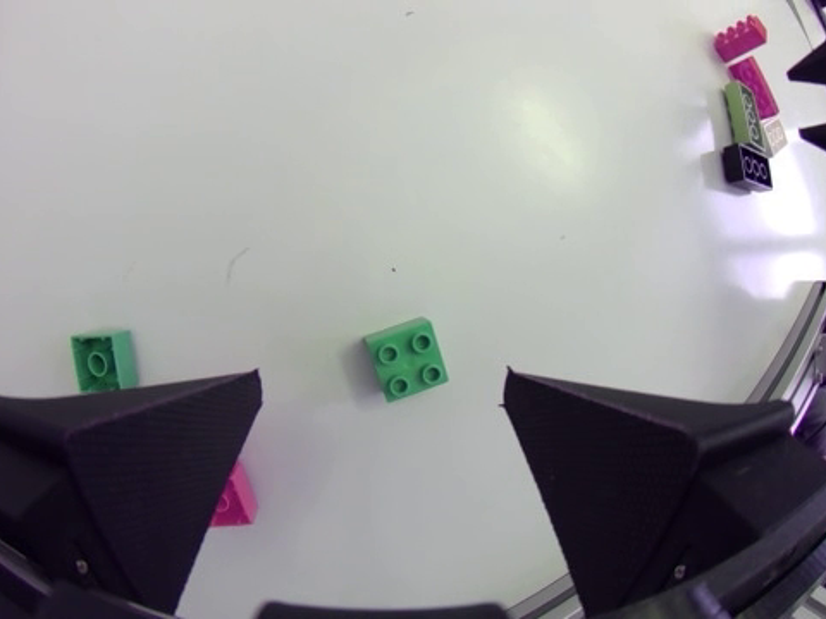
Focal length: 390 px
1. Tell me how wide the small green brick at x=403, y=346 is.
I'd say 3.1 centimetres.
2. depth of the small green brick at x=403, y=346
I'd say 17.9 centimetres.
